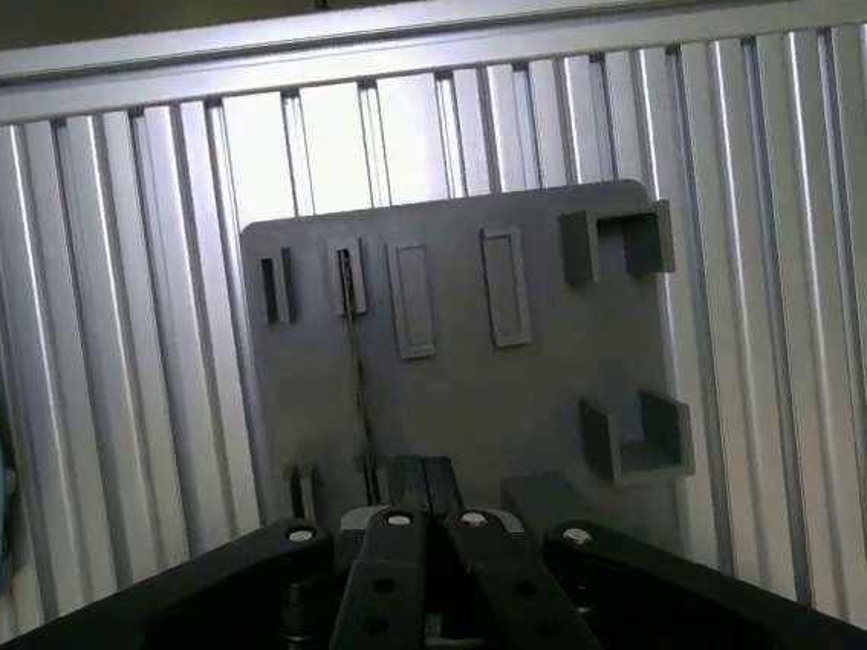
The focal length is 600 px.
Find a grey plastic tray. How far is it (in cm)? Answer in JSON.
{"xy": [508, 309], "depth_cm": 29.8}
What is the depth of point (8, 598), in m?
0.311
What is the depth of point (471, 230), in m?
0.303
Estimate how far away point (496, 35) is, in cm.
31.2
